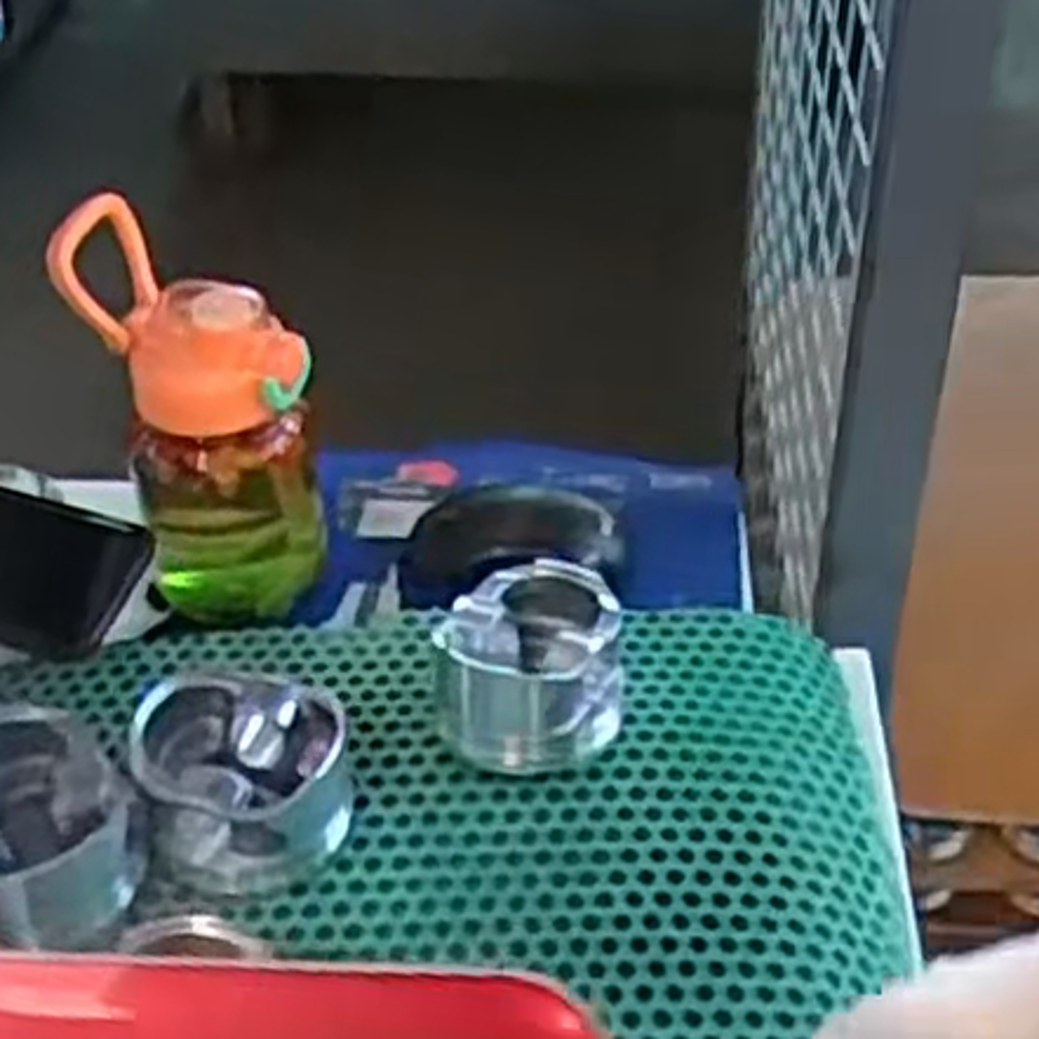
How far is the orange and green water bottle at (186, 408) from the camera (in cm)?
79.4
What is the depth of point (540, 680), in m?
0.71
